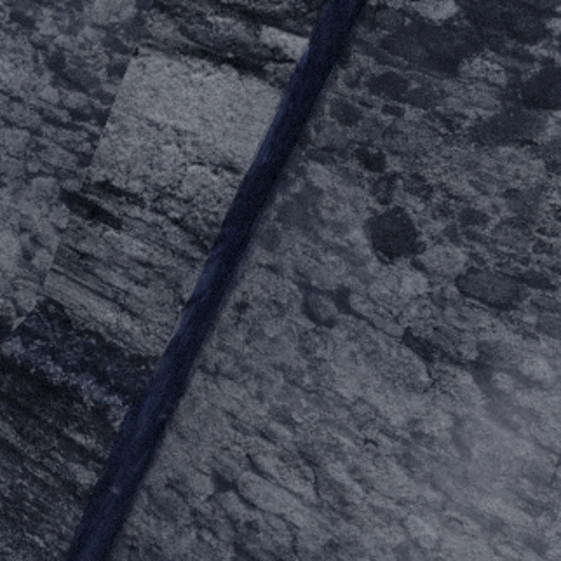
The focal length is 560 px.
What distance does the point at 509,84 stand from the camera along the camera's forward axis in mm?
2991

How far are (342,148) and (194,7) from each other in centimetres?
130

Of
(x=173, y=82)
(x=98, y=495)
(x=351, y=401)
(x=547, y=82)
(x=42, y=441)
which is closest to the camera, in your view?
(x=173, y=82)

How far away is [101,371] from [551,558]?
2582 millimetres

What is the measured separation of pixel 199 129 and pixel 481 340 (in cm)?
194

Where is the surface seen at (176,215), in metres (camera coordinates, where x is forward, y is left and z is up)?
(2.18, 0.42, 0.26)

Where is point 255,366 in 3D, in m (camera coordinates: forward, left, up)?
(3.38, 0.18, -0.50)

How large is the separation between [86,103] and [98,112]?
10 cm

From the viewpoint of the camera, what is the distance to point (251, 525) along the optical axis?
3545 millimetres

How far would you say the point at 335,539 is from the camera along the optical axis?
3.49m

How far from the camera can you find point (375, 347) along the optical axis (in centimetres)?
328

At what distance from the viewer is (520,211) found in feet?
10.1

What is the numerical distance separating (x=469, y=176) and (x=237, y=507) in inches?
91.5

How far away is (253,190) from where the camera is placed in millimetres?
2518

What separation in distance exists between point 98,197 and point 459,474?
2441 mm

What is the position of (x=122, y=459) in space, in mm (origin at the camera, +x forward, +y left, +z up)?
(2575, 744, -823)

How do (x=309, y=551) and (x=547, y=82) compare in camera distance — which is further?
(x=309, y=551)

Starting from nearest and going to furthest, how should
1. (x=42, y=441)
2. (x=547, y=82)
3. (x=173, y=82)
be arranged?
(x=173, y=82) < (x=42, y=441) < (x=547, y=82)

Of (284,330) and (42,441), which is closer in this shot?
(42,441)

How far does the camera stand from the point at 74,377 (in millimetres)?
2193

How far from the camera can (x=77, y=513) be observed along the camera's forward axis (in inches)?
89.3

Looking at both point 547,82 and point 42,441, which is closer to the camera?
point 42,441

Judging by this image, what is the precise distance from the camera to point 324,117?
10.2ft
